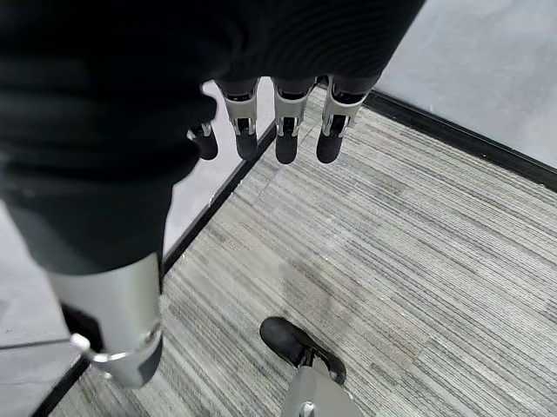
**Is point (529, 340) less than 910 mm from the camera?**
yes

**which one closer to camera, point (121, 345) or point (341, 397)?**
point (121, 345)

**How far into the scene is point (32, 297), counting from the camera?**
440 mm

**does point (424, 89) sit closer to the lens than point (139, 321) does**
no

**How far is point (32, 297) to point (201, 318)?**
310 mm

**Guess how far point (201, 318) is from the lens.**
630 mm

